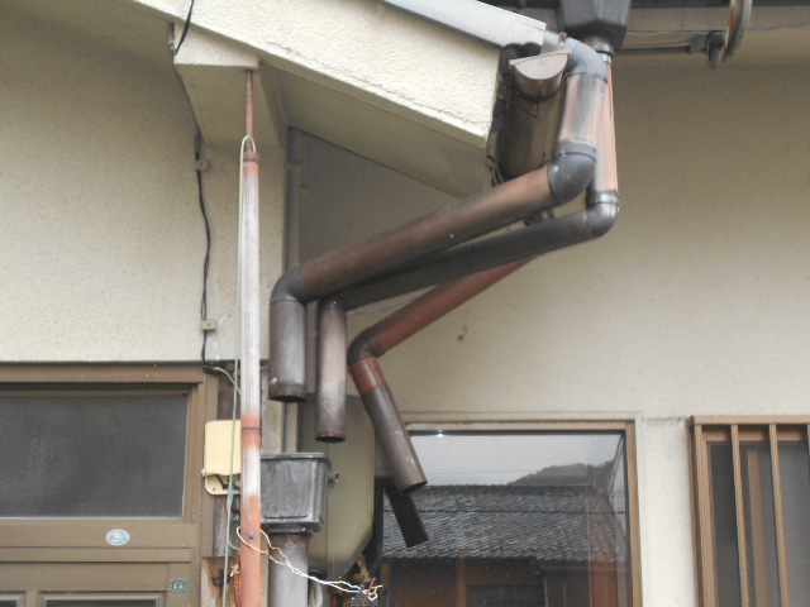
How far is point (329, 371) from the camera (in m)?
3.159
